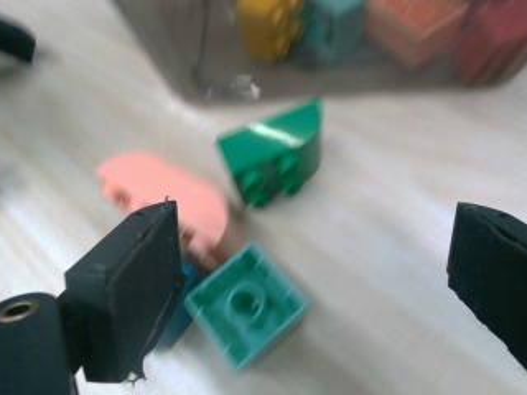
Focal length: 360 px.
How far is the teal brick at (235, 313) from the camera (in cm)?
12.4
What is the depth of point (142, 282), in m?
0.073
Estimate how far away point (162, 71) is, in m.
0.175
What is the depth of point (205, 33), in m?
0.152
